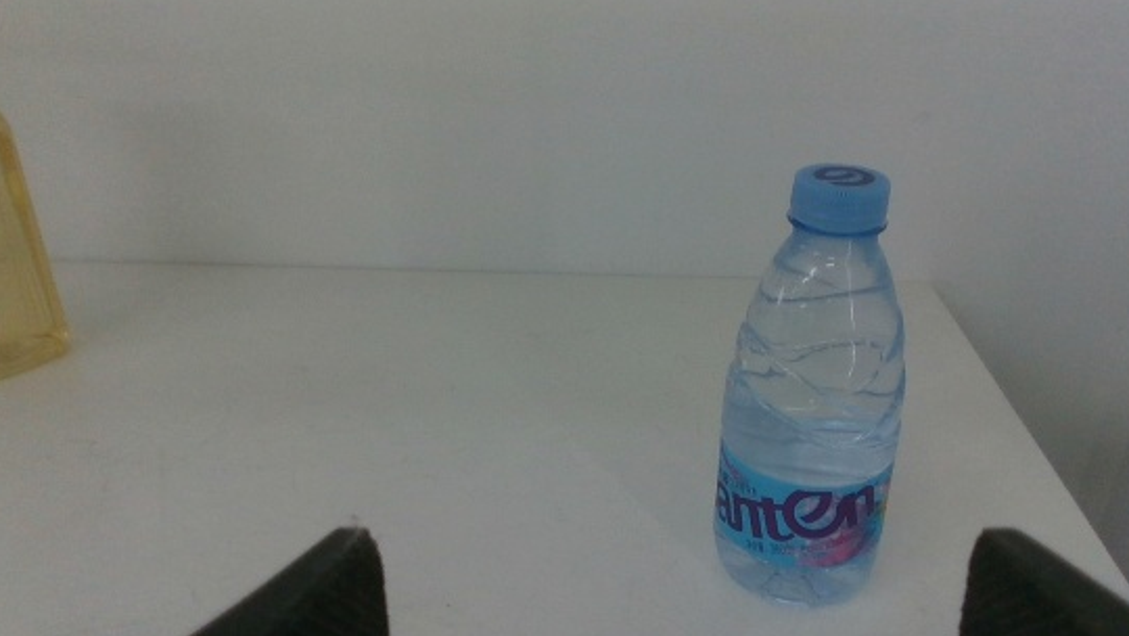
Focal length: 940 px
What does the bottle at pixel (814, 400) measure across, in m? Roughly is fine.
0.06 meters.
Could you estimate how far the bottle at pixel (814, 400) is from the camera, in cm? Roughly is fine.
33 centimeters.
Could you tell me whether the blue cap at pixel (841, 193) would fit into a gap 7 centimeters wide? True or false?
True.
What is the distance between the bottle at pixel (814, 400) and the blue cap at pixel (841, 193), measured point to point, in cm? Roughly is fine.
7 centimeters.
